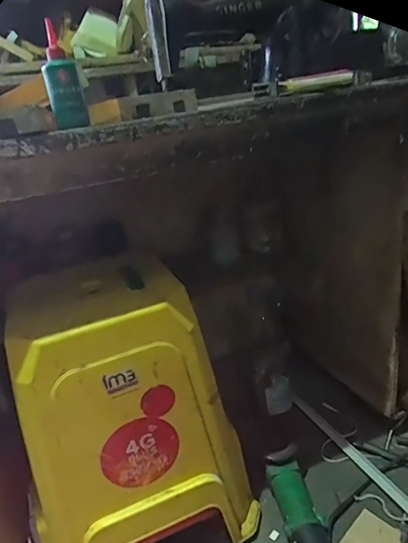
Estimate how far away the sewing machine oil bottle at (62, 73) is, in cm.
48.9
